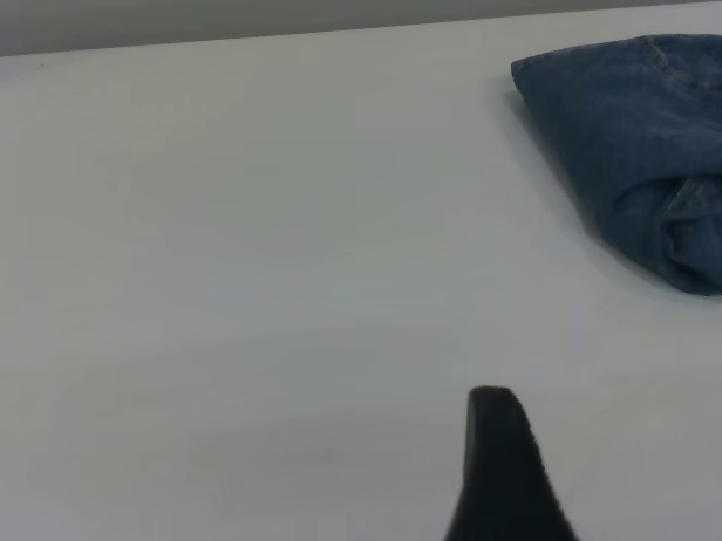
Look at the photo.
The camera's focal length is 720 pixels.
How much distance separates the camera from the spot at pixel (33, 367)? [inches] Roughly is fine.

Roughly 19 inches.

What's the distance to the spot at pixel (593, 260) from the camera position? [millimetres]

Roughly 549 millimetres.

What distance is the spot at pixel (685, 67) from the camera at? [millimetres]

Roughly 608 millimetres.

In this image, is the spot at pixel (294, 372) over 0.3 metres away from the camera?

Yep.

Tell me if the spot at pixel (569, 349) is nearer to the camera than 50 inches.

Yep.

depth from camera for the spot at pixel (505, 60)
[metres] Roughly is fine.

Roughly 0.69 metres.

